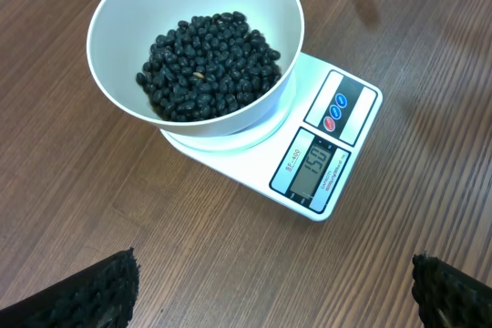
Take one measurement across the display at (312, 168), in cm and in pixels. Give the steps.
Real size ≈ 5.0 cm
Opposite edges: (299, 195), (323, 149)
Size in pixels = √((323 − 299)² + (195 − 149)²) = 52 px
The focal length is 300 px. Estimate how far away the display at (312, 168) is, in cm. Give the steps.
Depth = focal length × real size ÷ size in pixels = 300 × 5.0 ÷ 52 = 28.8 cm
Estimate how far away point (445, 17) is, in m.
0.353
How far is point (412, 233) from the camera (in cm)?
27.9
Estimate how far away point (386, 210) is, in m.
0.286
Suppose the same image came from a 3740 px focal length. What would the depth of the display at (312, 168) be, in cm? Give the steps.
Depth = focal length × real size ÷ size in pixels = 3740 × 5.0 ÷ 52 = 359.6 cm
